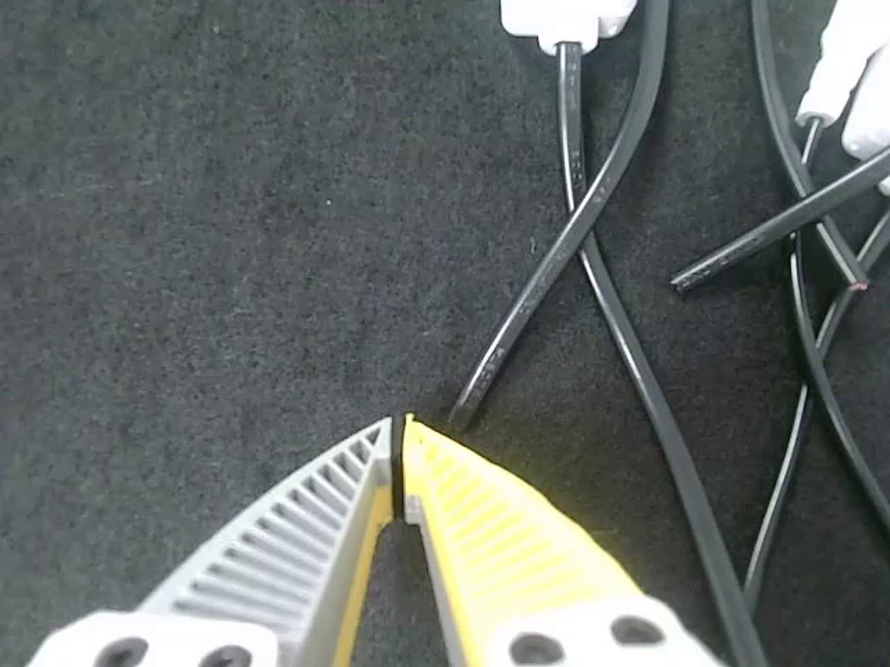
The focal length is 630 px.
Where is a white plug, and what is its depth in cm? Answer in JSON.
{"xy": [604, 24], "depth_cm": 13.3}
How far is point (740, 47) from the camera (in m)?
0.142
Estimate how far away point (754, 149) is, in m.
0.140
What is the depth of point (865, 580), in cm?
13.2
